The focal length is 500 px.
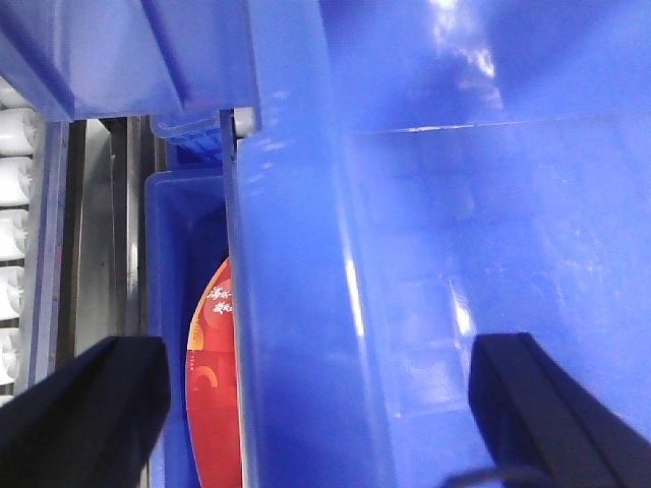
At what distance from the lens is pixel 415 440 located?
24.4 centimetres

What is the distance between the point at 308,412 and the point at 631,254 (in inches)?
10.49

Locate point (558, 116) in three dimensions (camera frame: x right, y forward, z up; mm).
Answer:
(146, 301, 64)

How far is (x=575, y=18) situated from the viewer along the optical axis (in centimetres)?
22.7

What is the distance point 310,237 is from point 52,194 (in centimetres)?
27.6

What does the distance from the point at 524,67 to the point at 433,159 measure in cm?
6.5

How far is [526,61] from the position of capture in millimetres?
252

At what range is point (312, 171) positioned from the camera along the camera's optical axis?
10.7 centimetres

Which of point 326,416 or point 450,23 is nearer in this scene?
point 326,416

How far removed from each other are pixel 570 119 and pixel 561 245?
0.079m

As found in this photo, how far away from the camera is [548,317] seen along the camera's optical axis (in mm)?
270

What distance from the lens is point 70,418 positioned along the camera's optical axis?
0.273 ft

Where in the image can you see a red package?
(214, 386)

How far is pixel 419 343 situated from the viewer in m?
0.258

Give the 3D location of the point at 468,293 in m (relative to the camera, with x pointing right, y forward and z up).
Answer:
(0.084, 0.274, -0.038)

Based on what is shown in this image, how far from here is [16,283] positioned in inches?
11.62

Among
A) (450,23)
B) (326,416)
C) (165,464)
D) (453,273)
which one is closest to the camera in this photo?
(326,416)

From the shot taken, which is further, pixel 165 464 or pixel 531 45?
pixel 165 464
